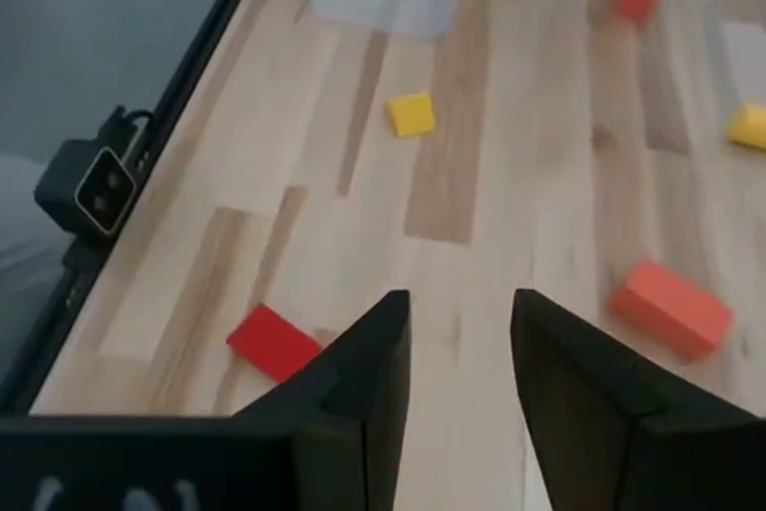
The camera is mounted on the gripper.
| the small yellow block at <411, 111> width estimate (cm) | 3 |
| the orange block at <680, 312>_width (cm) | 4 |
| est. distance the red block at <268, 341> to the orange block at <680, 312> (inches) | 10 |
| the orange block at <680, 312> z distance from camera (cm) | 31 |
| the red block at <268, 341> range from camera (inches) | 12 |
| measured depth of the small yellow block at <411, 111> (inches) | 16 |
